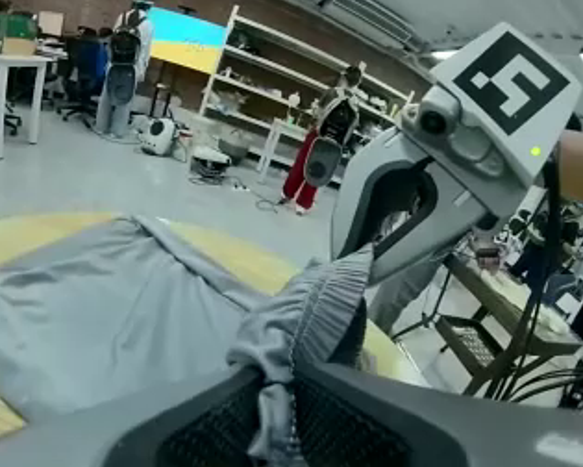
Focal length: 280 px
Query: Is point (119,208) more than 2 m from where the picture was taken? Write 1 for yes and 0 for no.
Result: 0
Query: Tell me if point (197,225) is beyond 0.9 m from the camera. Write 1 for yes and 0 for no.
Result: 1
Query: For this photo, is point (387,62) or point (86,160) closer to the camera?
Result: Point (86,160)
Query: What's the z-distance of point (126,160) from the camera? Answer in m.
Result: Around 2.34 m
